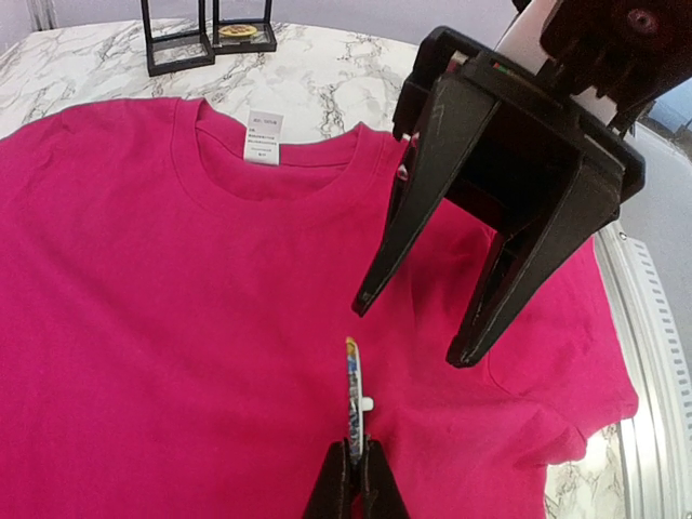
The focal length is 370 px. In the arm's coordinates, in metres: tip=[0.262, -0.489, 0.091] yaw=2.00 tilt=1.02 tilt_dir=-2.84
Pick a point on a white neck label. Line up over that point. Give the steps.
White neck label: at (262, 136)
Where the gripper would land: (324, 464)
Offset right in the picture ≈ -0.056 m
Offset up in the picture ≈ 0.218 m
Picture right, in the arm's axes = (cos(yaw), sin(yaw)) = (cos(2.00), sin(2.00)) = (-0.416, 0.909)
Picture up, in the arm's axes = (-sin(yaw), cos(yaw)) = (-0.909, -0.416)
Move = offset right * picture right + offset up * picture up = -0.056 * (-0.416, 0.909) + 0.218 * (-0.909, -0.416) = (-0.175, -0.142) m
Target = tip + move = (0.262, -0.489) + (-0.175, -0.142) = (0.087, -0.631) m
Length of the move = sqrt((-0.175)^2 + (-0.142)^2) = 0.225 m
Already lined up (within 0.02 m)? 0.225 >= 0.02, so no
